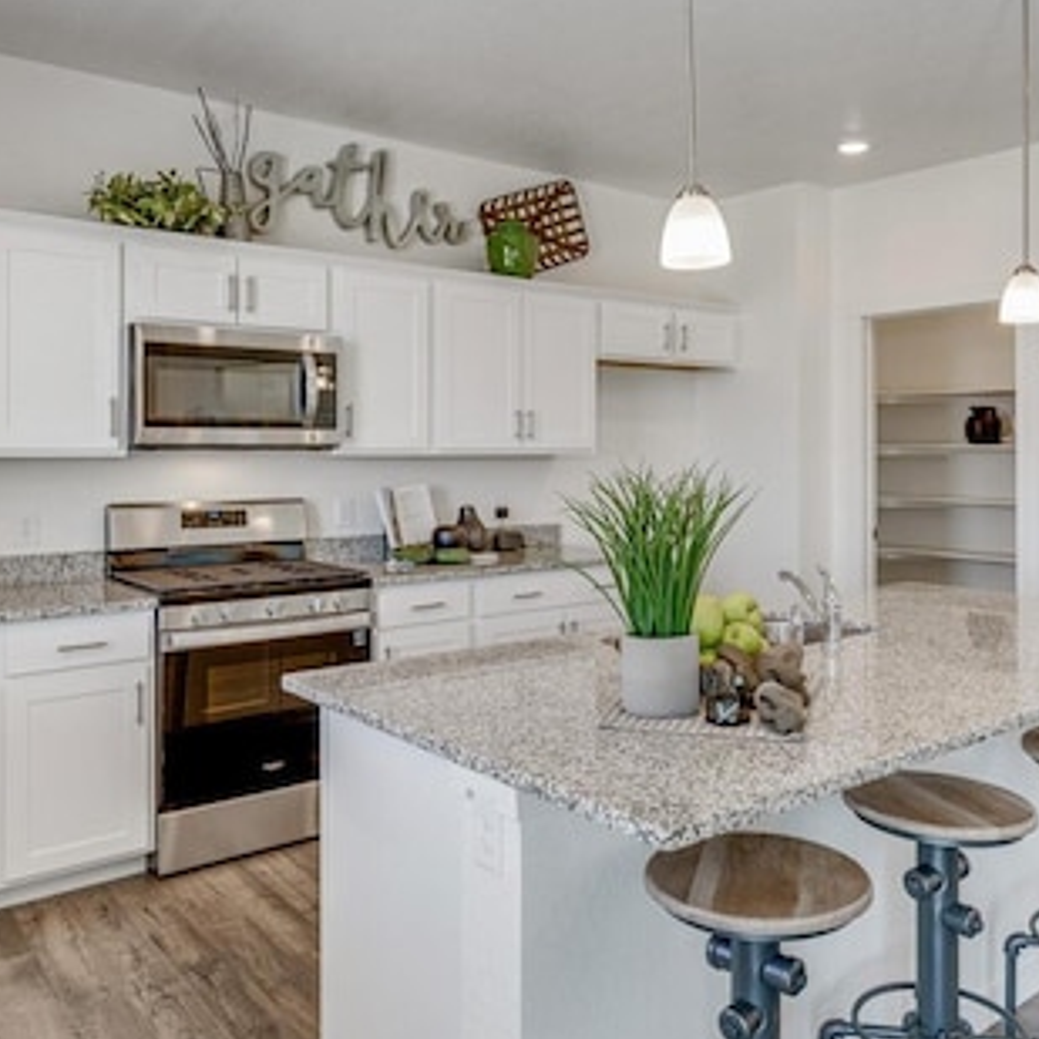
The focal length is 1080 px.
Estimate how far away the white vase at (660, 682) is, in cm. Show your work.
Opposite edges: (660, 636), (660, 719)
Physical size ≈ 14.5 cm
Size in the image = 719 - 636 = 83 px
Distance = focal length × physical size / size in the image = 1080 × 14.5 / 83 = 188.7 cm
